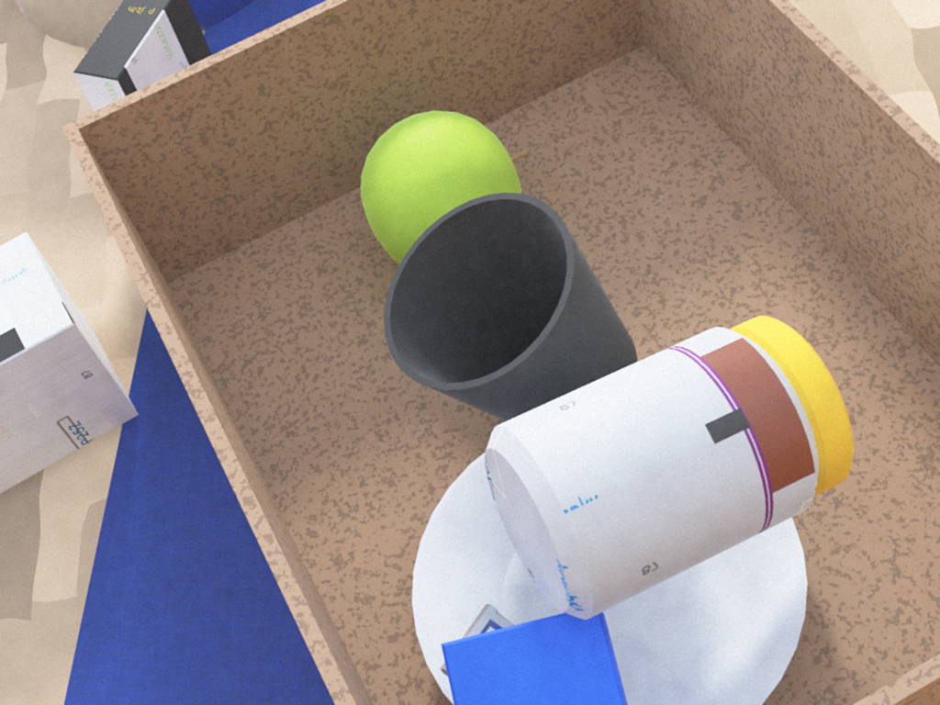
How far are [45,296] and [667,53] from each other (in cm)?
34.2

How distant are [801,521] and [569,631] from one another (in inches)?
5.41

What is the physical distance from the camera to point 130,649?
604mm

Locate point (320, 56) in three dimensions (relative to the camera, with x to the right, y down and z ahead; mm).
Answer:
(-71, -141, 654)

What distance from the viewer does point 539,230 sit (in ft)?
1.846

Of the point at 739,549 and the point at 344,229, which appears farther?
the point at 344,229

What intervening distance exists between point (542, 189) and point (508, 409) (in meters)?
0.194

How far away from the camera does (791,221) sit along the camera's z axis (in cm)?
67.1

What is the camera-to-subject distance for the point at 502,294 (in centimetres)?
59.8

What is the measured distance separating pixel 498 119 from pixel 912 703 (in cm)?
40.9

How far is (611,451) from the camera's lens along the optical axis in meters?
0.464

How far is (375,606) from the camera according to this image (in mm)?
593

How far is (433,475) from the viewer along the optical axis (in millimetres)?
625

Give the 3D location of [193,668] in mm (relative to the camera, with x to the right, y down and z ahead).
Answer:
(-119, 137, 594)

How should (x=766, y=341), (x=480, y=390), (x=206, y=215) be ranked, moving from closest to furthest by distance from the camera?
(x=766, y=341) → (x=480, y=390) → (x=206, y=215)

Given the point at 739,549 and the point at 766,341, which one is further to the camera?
the point at 739,549

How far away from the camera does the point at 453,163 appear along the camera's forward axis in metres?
0.625
